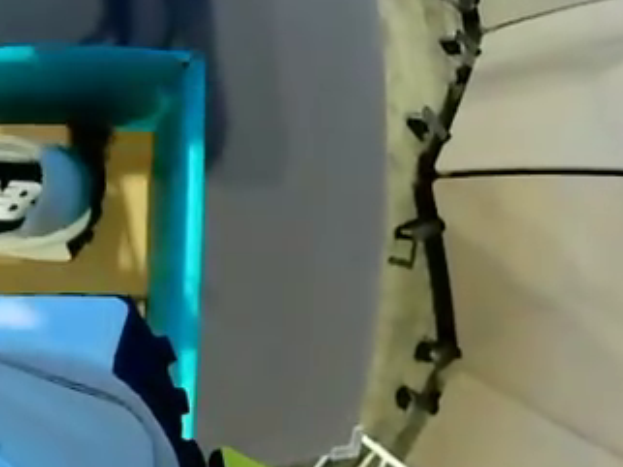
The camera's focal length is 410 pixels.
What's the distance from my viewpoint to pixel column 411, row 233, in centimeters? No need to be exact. ~138 cm.
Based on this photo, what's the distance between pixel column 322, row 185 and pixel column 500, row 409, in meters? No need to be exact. ~1.25 m.
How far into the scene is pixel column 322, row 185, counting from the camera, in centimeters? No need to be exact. ~39 cm.
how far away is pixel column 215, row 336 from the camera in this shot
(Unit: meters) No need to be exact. ~0.35 m.
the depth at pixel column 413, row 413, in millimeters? ~1521 mm.
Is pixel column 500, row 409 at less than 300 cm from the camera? Yes.
